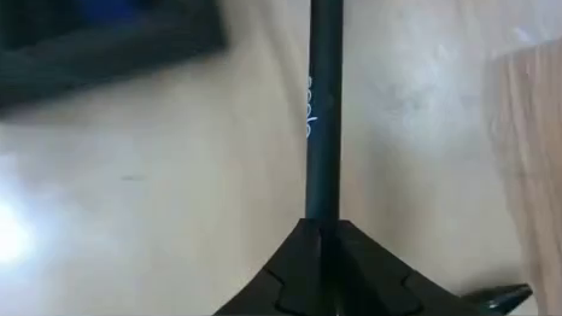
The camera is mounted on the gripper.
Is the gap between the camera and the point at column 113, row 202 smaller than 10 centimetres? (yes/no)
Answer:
no
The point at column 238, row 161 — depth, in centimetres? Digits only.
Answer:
13.6
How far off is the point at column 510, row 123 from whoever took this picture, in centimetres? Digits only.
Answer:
11.8
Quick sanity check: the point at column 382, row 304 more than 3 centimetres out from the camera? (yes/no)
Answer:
yes
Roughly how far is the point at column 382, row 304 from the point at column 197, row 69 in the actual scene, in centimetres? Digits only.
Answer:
10.7
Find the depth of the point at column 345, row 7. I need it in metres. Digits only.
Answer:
0.131
